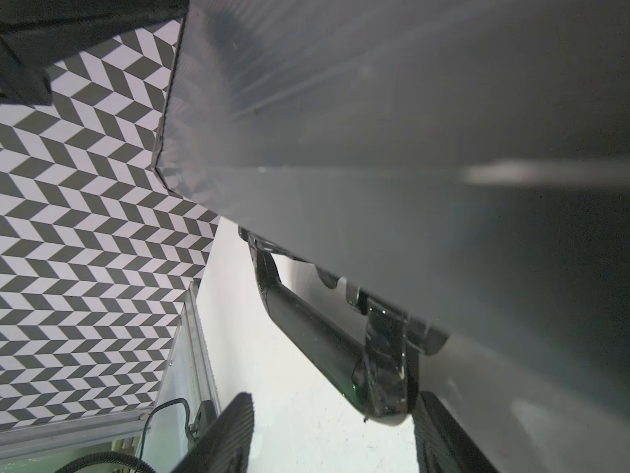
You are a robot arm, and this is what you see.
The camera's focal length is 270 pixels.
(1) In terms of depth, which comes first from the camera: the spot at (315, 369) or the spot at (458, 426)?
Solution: The spot at (458, 426)
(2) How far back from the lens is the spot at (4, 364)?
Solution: About 396 millimeters
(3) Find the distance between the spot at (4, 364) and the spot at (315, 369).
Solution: About 550 millimeters
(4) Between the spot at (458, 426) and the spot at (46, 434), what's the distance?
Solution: About 736 millimeters
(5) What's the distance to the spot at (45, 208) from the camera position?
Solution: About 336 millimeters
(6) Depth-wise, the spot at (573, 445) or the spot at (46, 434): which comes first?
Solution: The spot at (573, 445)
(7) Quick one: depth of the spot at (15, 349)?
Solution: About 394 millimeters
